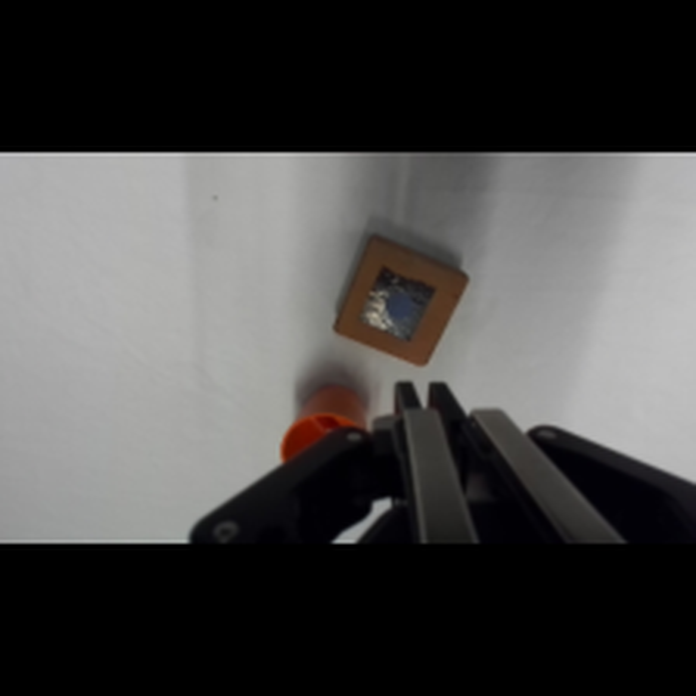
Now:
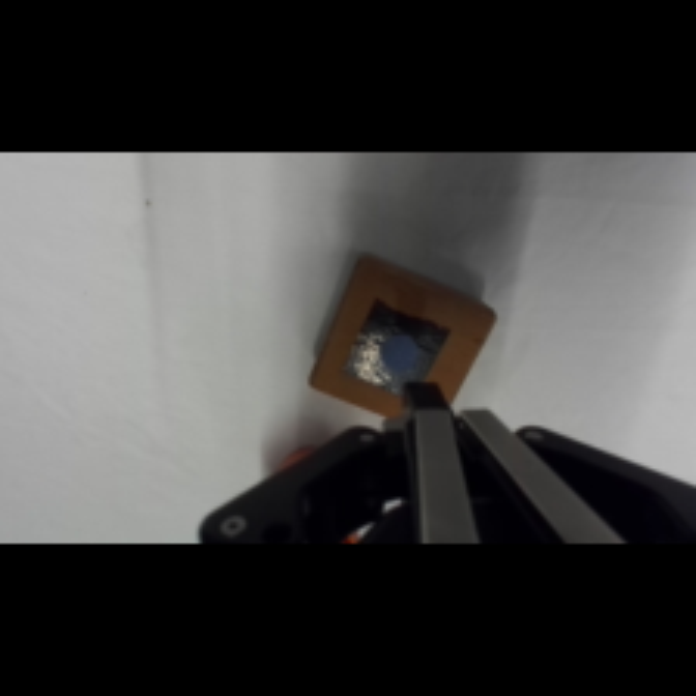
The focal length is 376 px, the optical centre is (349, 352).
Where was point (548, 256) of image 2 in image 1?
[509, 235]
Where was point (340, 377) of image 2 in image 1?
[356, 324]
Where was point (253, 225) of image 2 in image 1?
[292, 212]
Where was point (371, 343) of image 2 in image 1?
[379, 298]
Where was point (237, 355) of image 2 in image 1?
[278, 311]
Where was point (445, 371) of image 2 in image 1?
[432, 319]
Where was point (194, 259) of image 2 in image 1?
[247, 238]
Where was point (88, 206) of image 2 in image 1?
[171, 198]
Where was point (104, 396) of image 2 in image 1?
[175, 343]
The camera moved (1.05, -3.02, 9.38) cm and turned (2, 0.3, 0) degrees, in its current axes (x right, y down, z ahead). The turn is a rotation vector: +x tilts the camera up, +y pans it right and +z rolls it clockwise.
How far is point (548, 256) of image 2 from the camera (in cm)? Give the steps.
Match in image 1: (509, 235)
Lens distortion: small
Corrected for the turn = (509, 235) rotated by (-2, -0.3, 0) degrees = (505, 249)
Shift in x = 505 - 548 = -43 px
Pixels from centre = 505 - 349 = 156 px
Depth = (focal length * move right - pixels from centre * move ahead) / shift = (376 * 1.05 - 156 * 9.38) / (-43) = (394.8 - 1463.28) / (-43) = -1068.48 / (-43) = 24.8 cm
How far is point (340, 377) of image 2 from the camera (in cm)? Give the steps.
Match in image 1: (356, 324)
Lens distortion: small
Corrected for the turn = (356, 324) rotated by (-2, -0.3, 0) degrees = (354, 337)
Shift in y = 337 - 377 = -40 px
Pixels from centre = 337 - 352 = -15 px
Depth = (focal length * move down - pixels from centre * move ahead) / shift = (376 * (-3.02) - (-15) * 9.38) / (-40) = (-1135.52 - (-140.7)) / (-40) = -994.82 / (-40) = 24.9 cm
